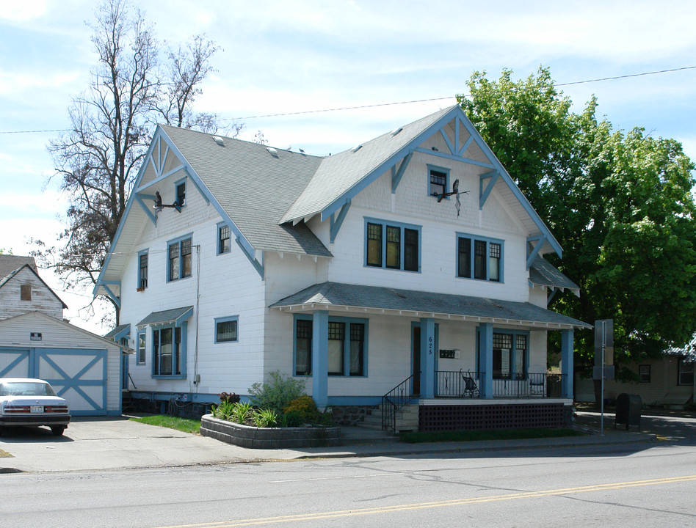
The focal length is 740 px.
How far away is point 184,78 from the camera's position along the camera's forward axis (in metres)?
40.1

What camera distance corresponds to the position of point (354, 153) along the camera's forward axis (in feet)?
89.5

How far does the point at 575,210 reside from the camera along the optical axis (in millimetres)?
31047

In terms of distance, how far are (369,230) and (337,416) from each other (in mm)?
5896

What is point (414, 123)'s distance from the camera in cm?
2545

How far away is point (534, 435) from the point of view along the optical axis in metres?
23.3

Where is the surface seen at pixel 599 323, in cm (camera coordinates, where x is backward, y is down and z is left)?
(-2345, 190, -798)

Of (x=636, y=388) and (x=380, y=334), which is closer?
(x=380, y=334)

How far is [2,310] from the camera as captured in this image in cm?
3809

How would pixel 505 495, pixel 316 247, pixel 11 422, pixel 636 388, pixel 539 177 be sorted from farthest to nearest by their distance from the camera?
pixel 636 388, pixel 539 177, pixel 316 247, pixel 11 422, pixel 505 495

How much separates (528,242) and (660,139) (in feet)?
26.7

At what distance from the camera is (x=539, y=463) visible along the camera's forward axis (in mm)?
15945

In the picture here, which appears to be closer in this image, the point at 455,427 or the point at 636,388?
the point at 455,427

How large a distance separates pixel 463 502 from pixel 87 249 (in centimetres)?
3153

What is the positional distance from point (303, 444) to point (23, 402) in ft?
23.1

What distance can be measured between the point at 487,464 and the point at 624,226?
1478cm

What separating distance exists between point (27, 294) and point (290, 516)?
34.6m

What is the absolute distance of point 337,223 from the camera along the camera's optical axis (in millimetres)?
22188

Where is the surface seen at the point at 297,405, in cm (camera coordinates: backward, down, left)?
(-1934, 372, 132)

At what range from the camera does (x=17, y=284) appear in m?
39.1

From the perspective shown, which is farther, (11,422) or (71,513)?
(11,422)

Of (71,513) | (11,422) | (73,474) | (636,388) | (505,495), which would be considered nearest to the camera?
(71,513)

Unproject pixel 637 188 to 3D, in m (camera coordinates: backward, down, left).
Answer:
(-27.66, -2.84, -10.84)
